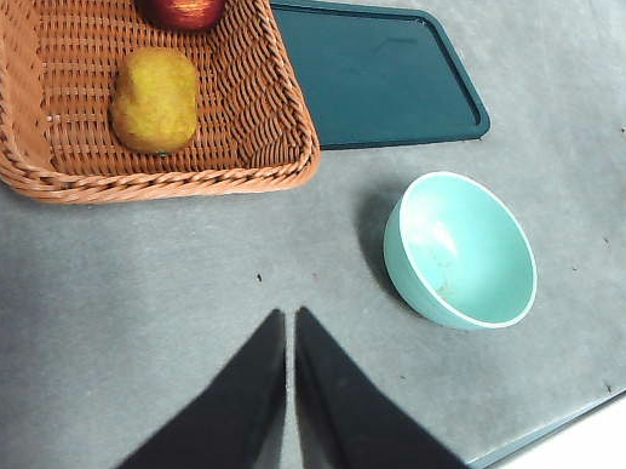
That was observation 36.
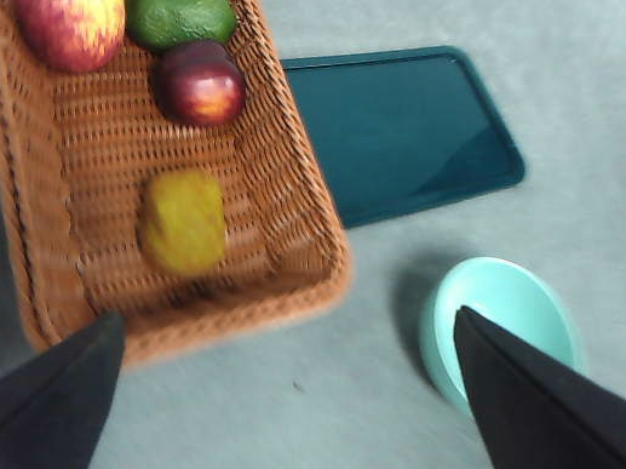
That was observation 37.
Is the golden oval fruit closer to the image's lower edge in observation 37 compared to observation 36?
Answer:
yes
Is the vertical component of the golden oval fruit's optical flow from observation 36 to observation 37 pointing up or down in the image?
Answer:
down
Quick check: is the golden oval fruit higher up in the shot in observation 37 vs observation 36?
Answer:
no
